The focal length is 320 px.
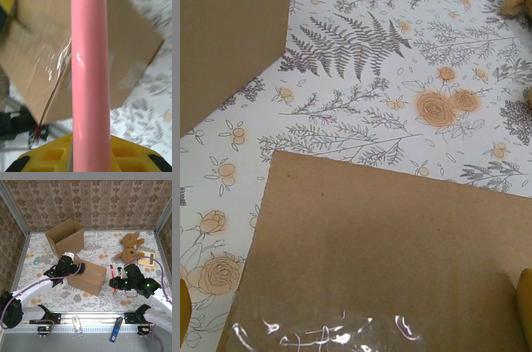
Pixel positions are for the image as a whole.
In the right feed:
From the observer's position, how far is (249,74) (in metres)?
0.292

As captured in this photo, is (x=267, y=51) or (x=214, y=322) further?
(x=267, y=51)

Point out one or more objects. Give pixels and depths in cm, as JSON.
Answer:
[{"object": "taped cardboard", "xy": [407, 240], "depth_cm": 10.6}]

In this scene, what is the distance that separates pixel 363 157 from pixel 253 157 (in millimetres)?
97

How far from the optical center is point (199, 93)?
0.246 meters

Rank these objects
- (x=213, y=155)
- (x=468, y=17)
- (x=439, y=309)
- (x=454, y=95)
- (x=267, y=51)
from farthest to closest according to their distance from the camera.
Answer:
(x=468, y=17) → (x=454, y=95) → (x=267, y=51) → (x=213, y=155) → (x=439, y=309)

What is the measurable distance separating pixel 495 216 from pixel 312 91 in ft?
0.777

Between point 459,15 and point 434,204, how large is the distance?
38.9 centimetres

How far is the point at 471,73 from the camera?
1.237ft

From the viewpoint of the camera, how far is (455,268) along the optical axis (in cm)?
10.2

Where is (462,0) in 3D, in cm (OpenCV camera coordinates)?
(14.5, -23.9, 43.9)

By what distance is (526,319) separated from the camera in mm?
91

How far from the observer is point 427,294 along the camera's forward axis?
94 millimetres

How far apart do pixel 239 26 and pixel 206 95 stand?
6.0 cm

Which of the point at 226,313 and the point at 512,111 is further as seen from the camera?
the point at 512,111

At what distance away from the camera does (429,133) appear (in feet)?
1.065

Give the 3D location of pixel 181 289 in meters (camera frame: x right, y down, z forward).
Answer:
(-0.049, 0.032, 0.089)

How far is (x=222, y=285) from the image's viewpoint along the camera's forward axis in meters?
0.223
